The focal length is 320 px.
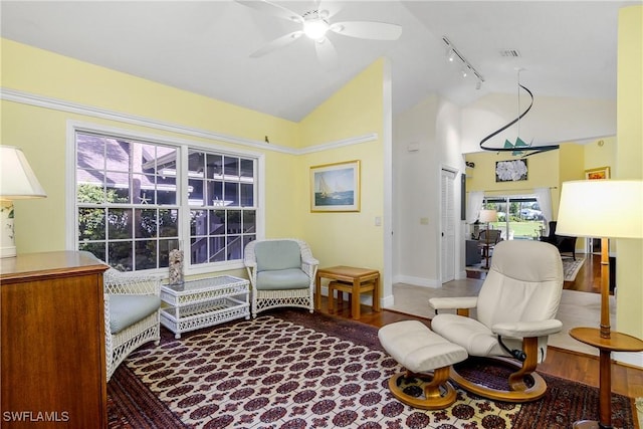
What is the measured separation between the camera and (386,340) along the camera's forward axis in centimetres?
225

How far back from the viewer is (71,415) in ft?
4.75

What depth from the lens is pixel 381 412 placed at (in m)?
1.97

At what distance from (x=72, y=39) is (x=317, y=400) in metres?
3.54

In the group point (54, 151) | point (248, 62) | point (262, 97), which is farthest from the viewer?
point (262, 97)

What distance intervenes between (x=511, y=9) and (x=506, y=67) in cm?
165

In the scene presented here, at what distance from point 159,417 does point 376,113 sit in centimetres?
372

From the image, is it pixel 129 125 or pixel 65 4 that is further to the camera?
pixel 129 125

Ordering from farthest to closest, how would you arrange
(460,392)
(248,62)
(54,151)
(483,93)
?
(483,93) > (248,62) > (54,151) > (460,392)

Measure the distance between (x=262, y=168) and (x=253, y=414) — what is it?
3.30m

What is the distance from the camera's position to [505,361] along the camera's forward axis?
261 centimetres

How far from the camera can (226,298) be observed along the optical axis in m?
3.86

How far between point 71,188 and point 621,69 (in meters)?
4.84

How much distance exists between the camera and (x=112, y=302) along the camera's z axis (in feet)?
8.73

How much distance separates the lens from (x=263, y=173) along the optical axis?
4.65 metres

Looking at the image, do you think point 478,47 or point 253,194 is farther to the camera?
point 253,194

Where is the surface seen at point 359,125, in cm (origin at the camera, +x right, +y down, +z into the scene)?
(50, -119, 432)

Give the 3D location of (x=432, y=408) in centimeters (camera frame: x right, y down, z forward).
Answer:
(68, 118, 198)

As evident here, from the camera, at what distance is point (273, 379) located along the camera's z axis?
7.77 feet

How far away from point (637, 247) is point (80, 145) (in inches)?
195

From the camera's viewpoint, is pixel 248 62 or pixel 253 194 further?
pixel 253 194

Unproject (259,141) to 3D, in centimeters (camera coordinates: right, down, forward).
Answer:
(-87, -104, 459)

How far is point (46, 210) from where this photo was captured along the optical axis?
2910 millimetres
